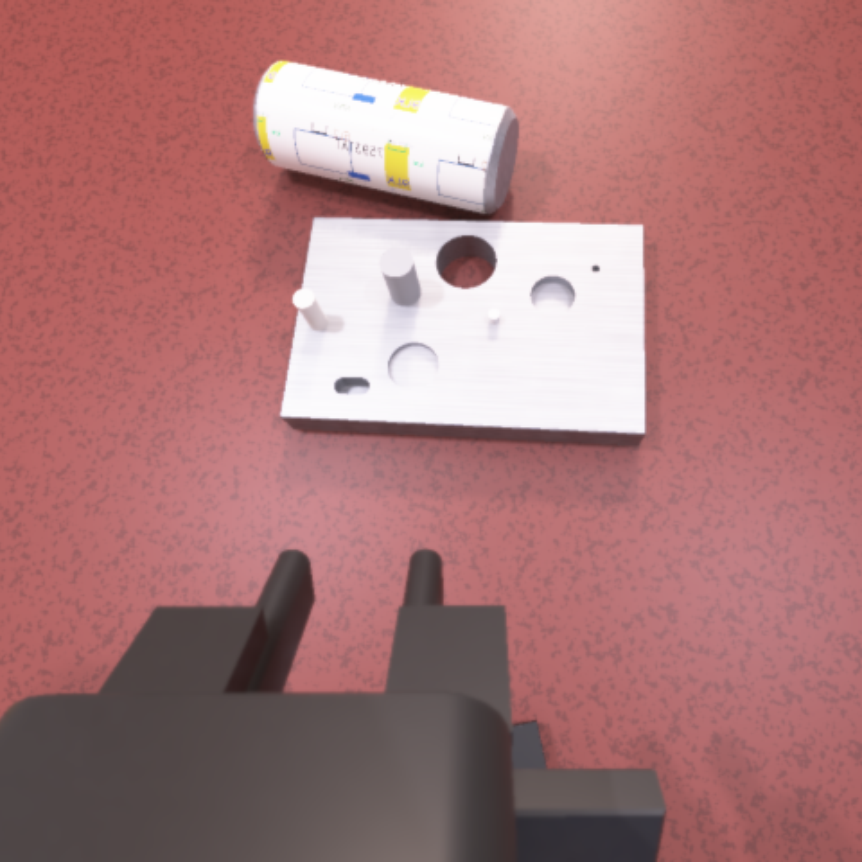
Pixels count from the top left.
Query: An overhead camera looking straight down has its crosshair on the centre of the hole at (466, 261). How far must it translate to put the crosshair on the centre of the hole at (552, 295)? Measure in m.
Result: Around 0.048 meters
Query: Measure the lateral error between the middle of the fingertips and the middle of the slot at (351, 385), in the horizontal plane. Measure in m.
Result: Around 0.115 meters
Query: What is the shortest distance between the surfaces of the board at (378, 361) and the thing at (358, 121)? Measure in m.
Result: Around 0.006 meters
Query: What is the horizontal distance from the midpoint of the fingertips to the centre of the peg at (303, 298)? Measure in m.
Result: Around 0.155 meters
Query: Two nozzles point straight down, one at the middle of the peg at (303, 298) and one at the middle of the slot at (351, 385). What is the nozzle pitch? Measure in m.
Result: Around 0.040 meters
